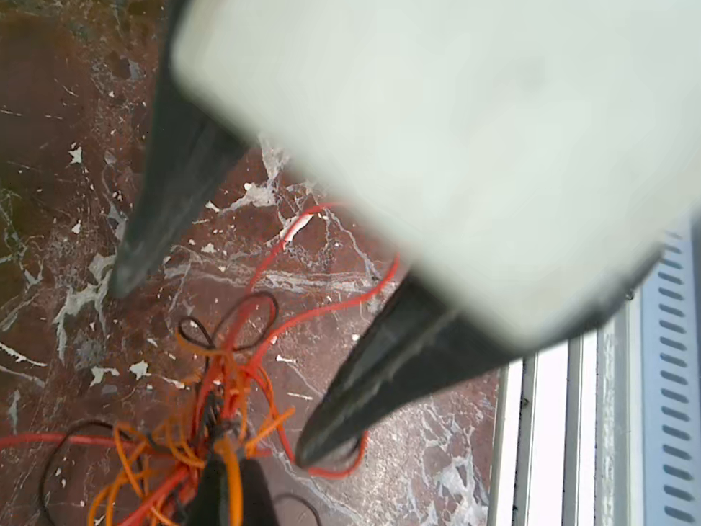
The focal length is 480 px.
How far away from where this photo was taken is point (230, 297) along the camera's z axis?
0.306 metres

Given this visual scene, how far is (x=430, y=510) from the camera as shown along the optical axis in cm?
31.5

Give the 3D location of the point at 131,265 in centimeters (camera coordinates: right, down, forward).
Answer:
(-5.6, 0.1, 11.5)

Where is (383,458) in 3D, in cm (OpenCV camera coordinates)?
(1.5, 10.7, 31.4)

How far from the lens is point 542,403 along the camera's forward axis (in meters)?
0.358

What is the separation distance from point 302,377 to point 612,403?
203 millimetres

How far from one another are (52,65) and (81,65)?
2.0cm

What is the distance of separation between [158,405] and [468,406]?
192mm

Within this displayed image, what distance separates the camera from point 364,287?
0.338 m

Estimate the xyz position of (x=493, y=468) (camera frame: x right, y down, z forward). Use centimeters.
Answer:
(8.0, 11.3, 33.5)

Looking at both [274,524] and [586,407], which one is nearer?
[274,524]

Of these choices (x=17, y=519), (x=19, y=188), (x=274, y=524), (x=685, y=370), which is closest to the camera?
(x=274, y=524)

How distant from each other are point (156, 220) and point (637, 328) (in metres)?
0.370

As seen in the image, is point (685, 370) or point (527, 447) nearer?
point (527, 447)

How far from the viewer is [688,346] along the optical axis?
40.2 centimetres

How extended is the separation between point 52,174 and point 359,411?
10.80 inches

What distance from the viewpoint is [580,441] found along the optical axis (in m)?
0.358

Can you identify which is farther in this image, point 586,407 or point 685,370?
point 685,370

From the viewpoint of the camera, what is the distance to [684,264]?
42.1cm

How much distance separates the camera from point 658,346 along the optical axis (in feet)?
1.291

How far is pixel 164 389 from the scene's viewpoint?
0.280m

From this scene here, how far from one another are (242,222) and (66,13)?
0.207 metres

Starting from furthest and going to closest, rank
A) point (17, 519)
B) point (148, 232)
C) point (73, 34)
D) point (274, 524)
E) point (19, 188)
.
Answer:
point (73, 34) > point (19, 188) > point (17, 519) > point (148, 232) > point (274, 524)
